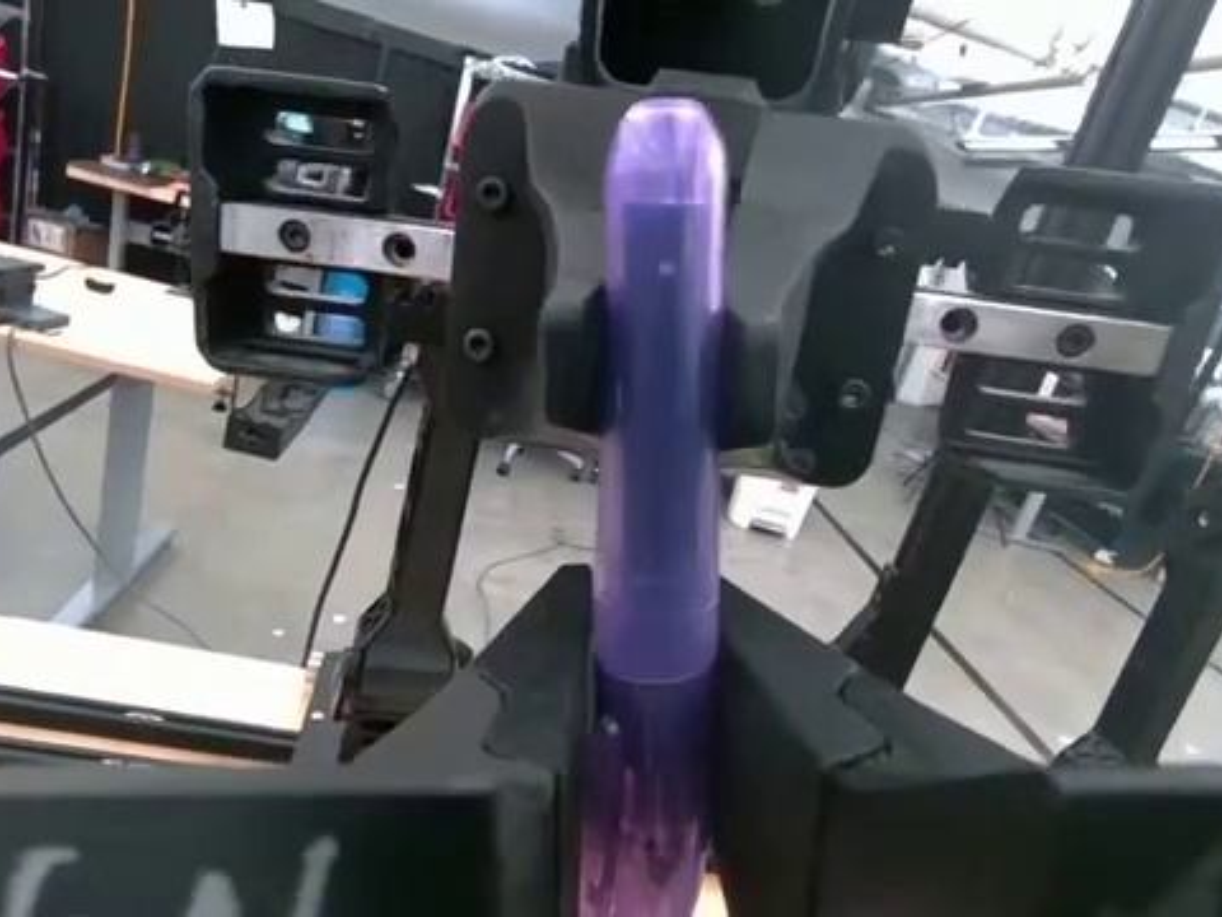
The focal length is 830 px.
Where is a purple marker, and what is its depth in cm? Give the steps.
Position in the image: (655, 587)
Endpoints: (602, 506), (719, 511)
Size in pixels = sqrt((719 - 602)^2 + (511 - 506)^2) = 117 px
True size ≈ 1.2 cm
Depth = focal length * true size / size in pixels = 830 * 1.2 / 117 = 8.5 cm
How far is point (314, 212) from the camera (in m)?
0.157
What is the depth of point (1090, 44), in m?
4.363
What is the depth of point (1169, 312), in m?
0.148
